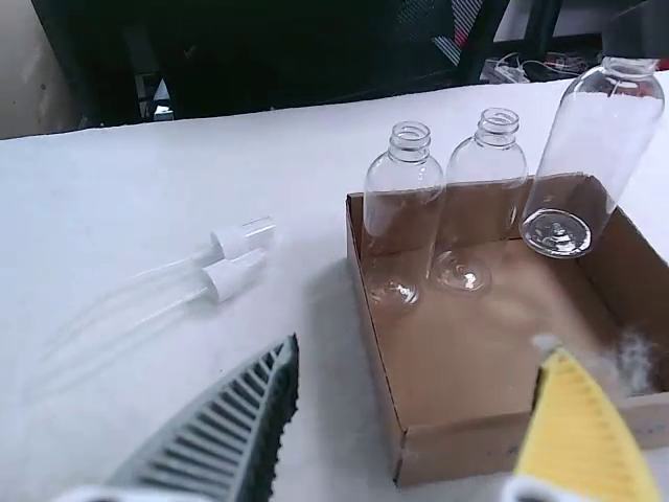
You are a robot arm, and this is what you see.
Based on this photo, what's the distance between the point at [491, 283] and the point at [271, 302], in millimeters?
168
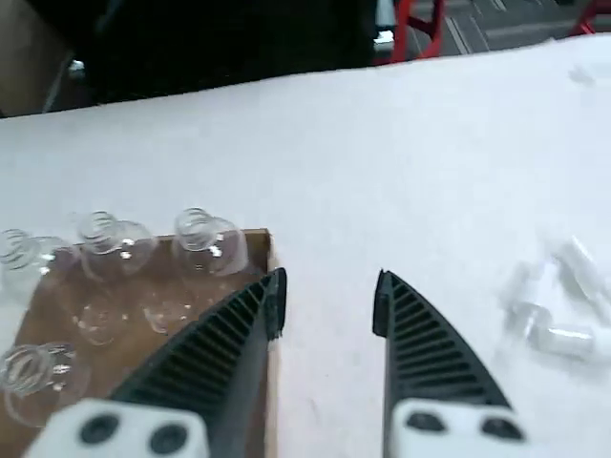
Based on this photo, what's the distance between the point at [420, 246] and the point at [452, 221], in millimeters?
39
